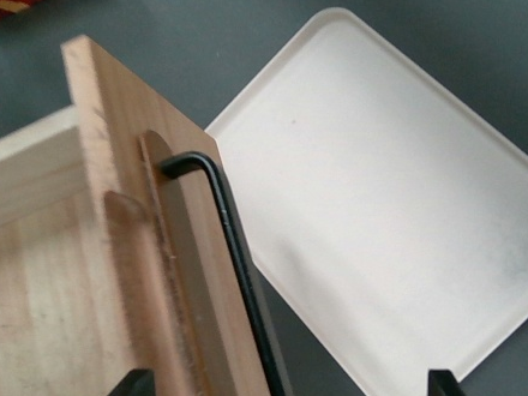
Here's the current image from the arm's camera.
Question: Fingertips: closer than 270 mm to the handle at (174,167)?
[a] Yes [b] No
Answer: a

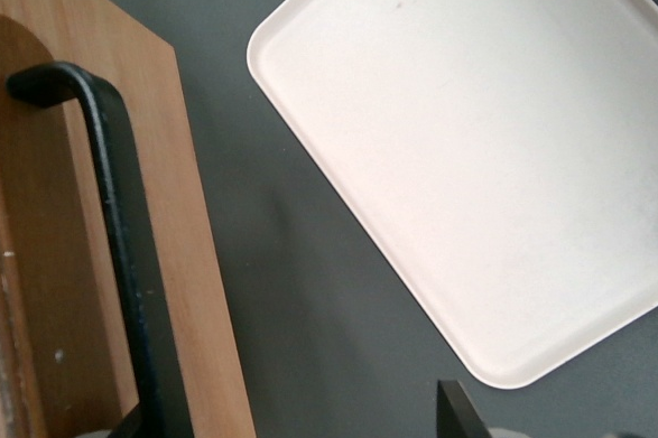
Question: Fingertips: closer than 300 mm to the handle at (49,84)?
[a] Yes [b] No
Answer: a

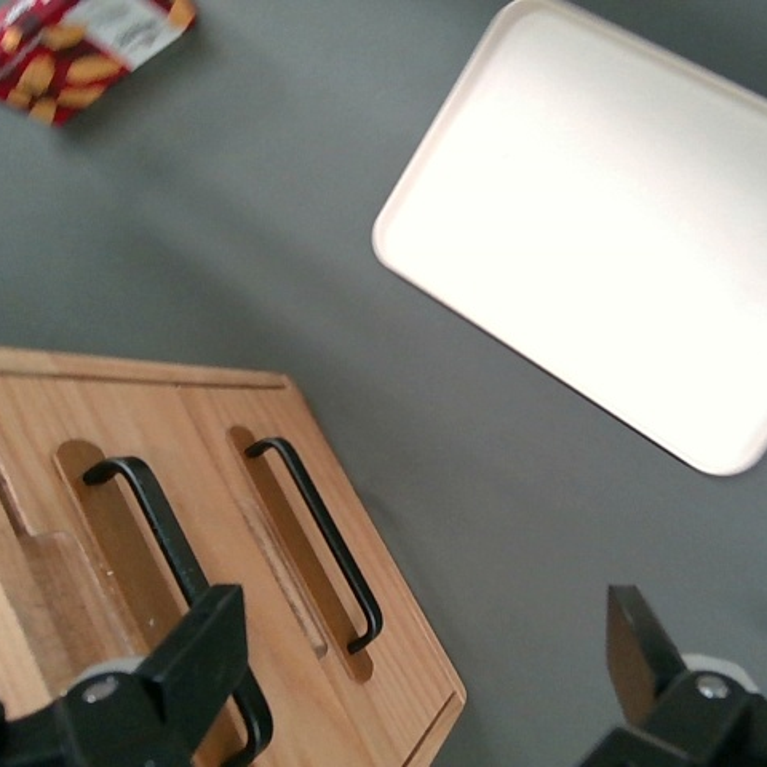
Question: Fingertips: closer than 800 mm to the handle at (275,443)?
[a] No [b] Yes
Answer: b

